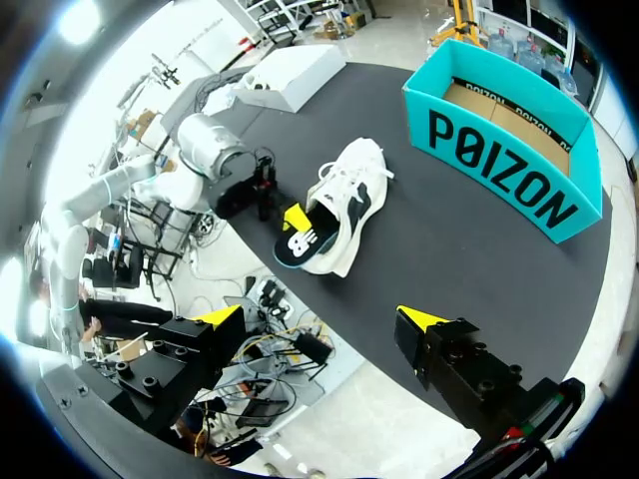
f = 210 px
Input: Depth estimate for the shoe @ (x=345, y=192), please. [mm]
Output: About 339 mm.
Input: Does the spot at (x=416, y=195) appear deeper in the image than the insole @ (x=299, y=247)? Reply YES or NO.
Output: YES.
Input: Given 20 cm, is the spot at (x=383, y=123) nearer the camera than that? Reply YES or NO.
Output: NO.
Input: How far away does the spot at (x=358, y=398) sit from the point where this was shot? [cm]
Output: About 91.1 cm.
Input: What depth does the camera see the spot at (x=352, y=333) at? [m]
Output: About 0.358 m.
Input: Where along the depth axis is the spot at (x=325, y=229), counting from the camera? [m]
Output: About 0.325 m.
